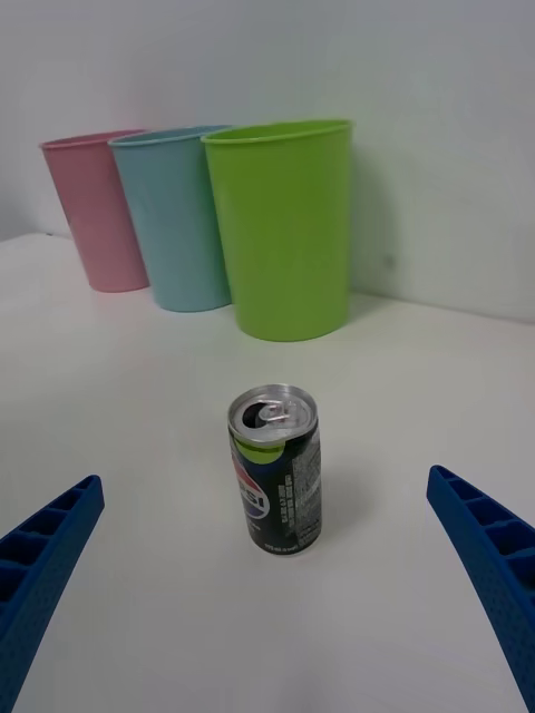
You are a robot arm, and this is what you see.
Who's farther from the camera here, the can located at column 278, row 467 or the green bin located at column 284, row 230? green bin
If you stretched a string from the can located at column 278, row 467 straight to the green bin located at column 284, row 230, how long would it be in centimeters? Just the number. 28.8
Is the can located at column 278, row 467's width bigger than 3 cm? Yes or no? Yes
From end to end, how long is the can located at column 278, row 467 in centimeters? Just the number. 11.3
